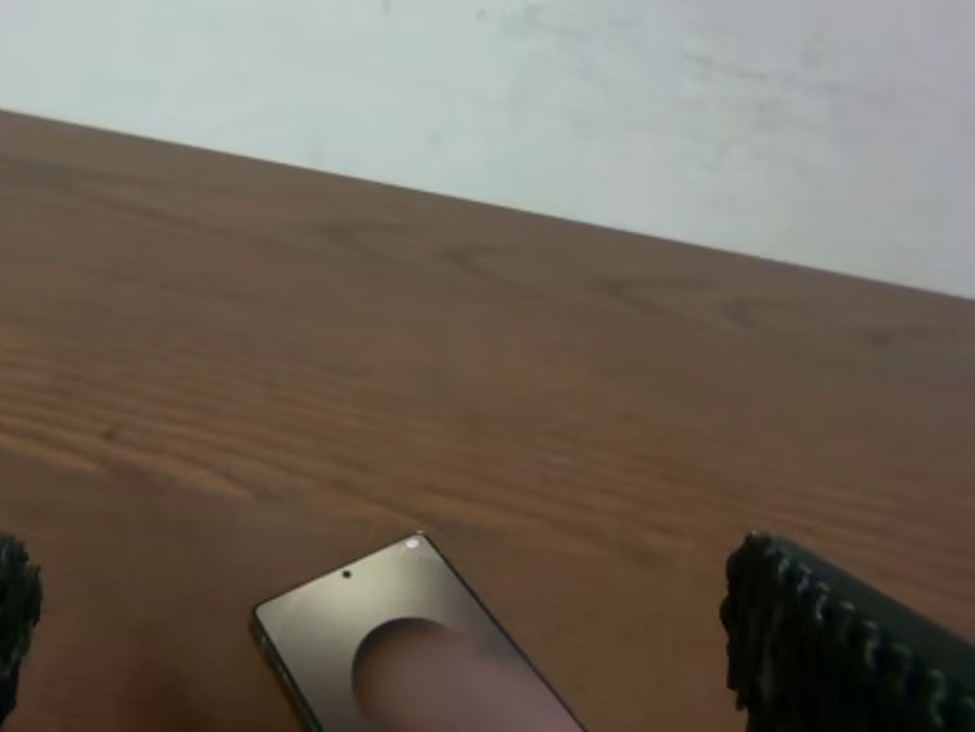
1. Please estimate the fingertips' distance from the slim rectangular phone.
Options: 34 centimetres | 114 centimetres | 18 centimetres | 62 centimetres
18 centimetres
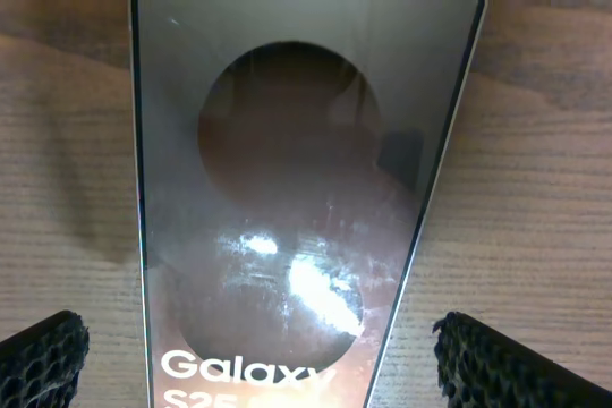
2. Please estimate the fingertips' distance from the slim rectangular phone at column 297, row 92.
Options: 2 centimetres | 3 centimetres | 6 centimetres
6 centimetres
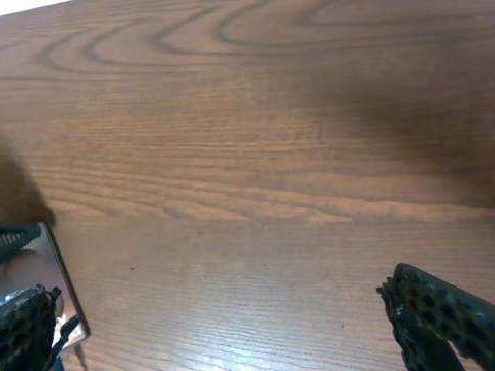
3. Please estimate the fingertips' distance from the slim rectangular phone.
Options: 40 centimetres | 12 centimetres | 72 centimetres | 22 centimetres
40 centimetres
